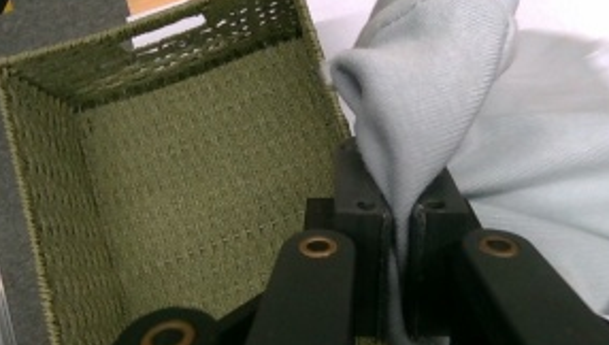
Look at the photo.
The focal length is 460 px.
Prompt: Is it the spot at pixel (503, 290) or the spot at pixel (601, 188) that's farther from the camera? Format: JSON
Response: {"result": "spot at pixel (601, 188)"}

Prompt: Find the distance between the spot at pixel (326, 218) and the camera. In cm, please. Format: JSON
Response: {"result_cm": 9.2}

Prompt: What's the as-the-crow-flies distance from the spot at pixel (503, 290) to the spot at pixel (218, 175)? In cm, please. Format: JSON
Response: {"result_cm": 42.2}

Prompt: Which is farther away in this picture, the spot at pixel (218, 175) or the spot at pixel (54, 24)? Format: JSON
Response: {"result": "spot at pixel (54, 24)"}

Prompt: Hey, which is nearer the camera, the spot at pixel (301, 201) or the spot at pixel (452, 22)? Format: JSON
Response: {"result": "spot at pixel (452, 22)"}

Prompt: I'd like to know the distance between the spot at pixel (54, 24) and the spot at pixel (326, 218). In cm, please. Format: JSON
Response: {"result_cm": 132.7}

